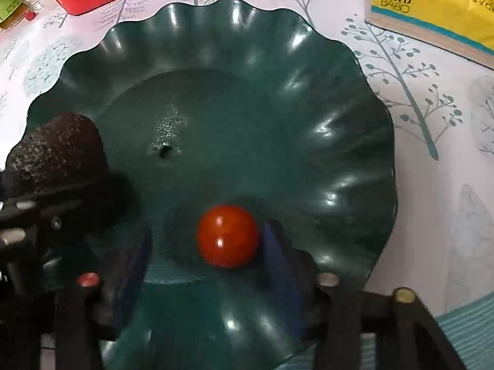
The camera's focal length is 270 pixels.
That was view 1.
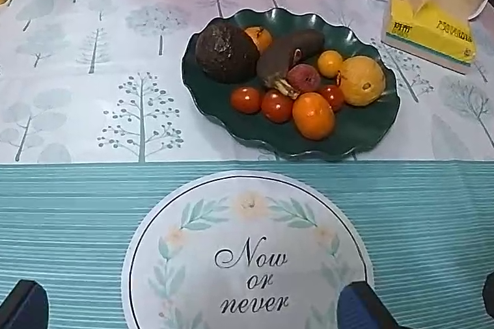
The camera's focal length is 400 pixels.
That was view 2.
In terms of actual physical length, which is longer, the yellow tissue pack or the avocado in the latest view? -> The yellow tissue pack
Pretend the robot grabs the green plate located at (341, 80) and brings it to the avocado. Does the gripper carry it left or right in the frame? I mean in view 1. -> Left
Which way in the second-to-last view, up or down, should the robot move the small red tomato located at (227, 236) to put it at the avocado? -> Up
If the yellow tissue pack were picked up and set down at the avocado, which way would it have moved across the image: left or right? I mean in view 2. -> Left
